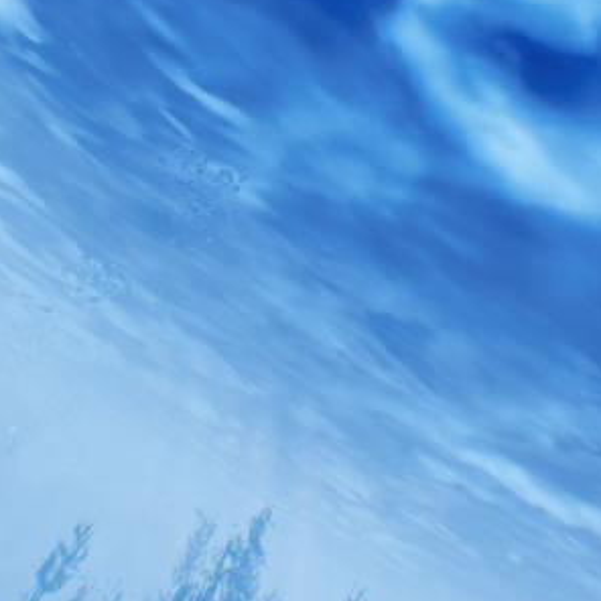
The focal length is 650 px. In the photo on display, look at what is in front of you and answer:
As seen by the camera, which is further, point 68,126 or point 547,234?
point 68,126

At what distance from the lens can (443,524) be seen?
28828mm

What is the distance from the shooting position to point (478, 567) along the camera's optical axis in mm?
31709

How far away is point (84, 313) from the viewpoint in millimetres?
31997

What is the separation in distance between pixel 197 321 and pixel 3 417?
2674cm

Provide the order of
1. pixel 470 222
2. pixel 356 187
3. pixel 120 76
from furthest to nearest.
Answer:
pixel 120 76 → pixel 356 187 → pixel 470 222

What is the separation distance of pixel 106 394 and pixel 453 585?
25.6 metres

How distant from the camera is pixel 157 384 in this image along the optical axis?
3639 centimetres

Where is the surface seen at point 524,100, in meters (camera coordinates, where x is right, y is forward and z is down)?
(3.03, 8.30, -2.71)

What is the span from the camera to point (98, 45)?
12.4 meters

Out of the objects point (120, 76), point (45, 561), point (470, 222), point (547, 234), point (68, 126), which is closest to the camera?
point (547, 234)

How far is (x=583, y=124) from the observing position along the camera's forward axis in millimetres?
8163

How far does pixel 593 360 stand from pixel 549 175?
5.00 meters

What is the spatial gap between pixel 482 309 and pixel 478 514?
1408 cm

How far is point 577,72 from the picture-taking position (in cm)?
752

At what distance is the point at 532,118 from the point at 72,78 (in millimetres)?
10307

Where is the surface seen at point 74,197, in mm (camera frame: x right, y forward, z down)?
(-6994, 20112, -3311)

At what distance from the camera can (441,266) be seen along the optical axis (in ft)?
42.0

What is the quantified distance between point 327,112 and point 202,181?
5.17 metres

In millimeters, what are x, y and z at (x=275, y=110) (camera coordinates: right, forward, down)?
(-454, 11264, -3455)

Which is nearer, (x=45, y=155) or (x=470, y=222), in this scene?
(x=470, y=222)

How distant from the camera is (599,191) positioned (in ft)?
29.6
